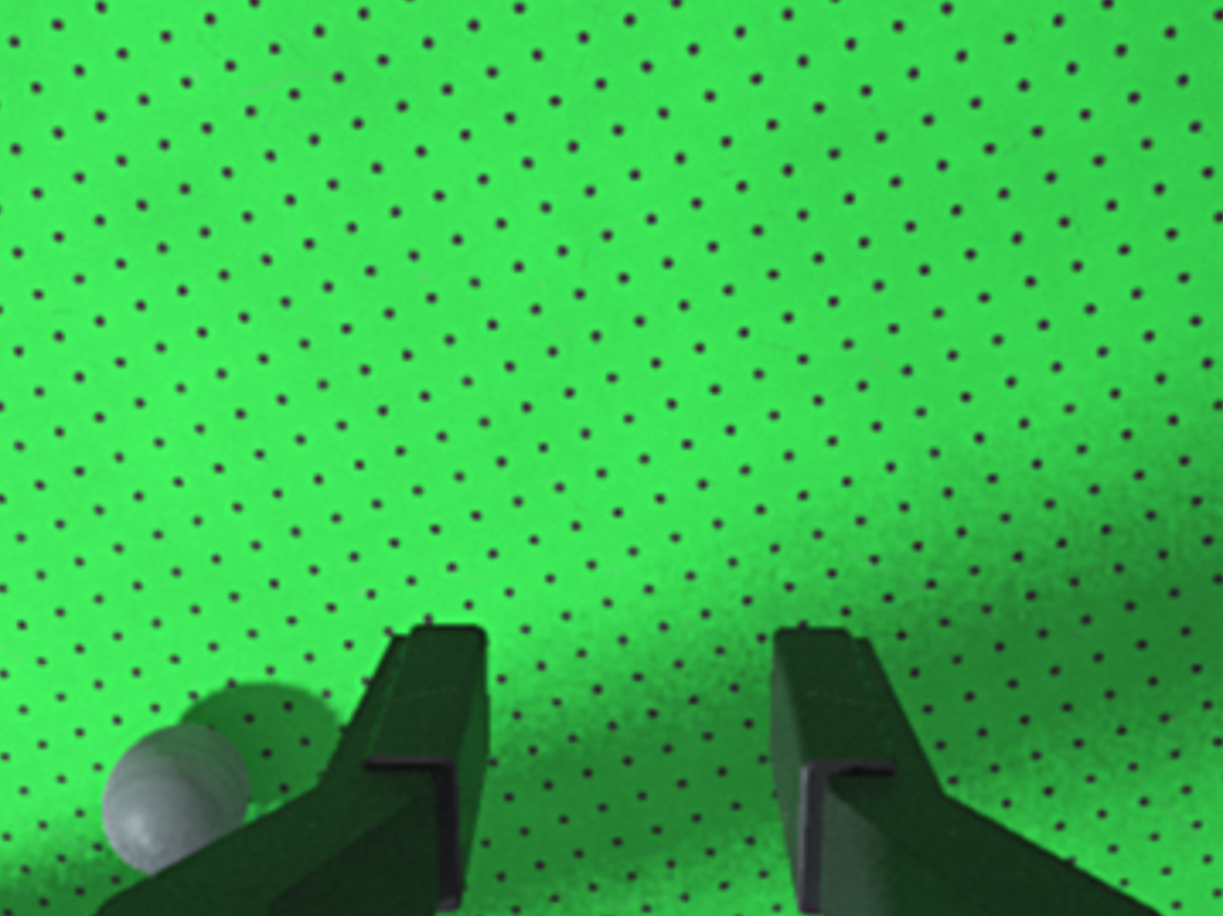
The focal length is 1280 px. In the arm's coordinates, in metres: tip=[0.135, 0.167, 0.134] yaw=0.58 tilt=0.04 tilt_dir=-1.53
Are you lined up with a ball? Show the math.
Ball: at (175, 795)
Spot straight below the gripper: (645, 261)
Offset right in the image: about -0.136 m
Offset up in the image: about -0.151 m
Image right, in the arm's axes = (cos(yaw), sin(yaw)) = (cos(0.58), sin(0.58)) = (0.836, 0.548)
Image up, in the arm's axes = (-sin(yaw), cos(yaw)) = (-0.548, 0.836)
Move = offset right * image right + offset up * image up = -0.136 * (0.836, 0.548) + (-0.151) * (-0.548, 0.836) = (-0.031, -0.201) m
New position = tip + move = (0.135, 0.167) + (-0.031, -0.201) = (0.104, -0.034) m
Length of the move = sqrt((-0.031)^2 + (-0.201)^2) = 0.203 m
Lined up (within 0.02 m)? 0.203 >= 0.02, so no
